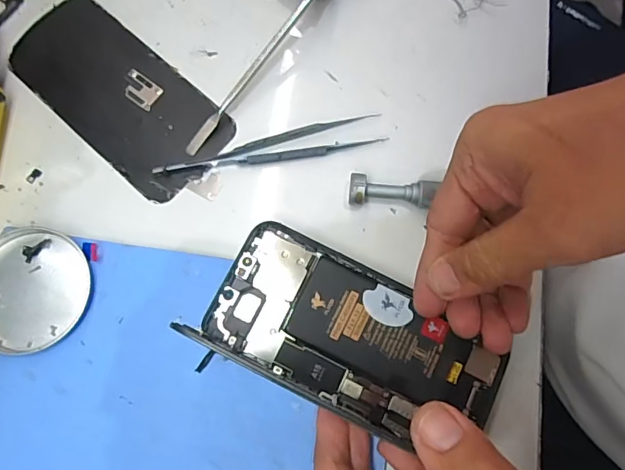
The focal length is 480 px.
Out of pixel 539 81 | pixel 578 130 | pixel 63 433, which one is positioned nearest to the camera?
pixel 578 130

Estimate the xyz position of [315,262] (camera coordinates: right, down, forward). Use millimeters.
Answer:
(2, 15, 256)

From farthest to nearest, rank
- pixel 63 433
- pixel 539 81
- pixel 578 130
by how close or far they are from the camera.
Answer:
pixel 539 81
pixel 63 433
pixel 578 130

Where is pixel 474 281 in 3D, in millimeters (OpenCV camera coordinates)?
(71, 20, 210)

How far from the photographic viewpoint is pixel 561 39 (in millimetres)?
483

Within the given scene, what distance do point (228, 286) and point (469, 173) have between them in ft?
0.432

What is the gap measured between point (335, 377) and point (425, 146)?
14.1cm

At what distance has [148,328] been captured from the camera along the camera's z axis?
0.842 feet

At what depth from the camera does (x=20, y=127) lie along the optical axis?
29.0 cm

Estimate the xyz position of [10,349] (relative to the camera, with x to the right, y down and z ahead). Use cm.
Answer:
(-15.6, 5.9, 25.4)

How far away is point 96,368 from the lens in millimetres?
252

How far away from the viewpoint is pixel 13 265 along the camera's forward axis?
263 mm

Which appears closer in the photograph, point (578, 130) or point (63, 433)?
point (578, 130)

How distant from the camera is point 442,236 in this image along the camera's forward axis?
227mm

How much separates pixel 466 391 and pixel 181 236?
173 millimetres

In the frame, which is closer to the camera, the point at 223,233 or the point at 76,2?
the point at 223,233

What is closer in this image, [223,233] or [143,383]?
[143,383]

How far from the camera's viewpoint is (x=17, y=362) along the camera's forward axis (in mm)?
253

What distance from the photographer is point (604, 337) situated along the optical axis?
0.921ft

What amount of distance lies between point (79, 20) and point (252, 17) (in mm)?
110

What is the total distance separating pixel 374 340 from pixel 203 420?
94mm

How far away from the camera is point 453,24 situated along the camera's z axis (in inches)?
11.73

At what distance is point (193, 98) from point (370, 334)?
0.175 meters
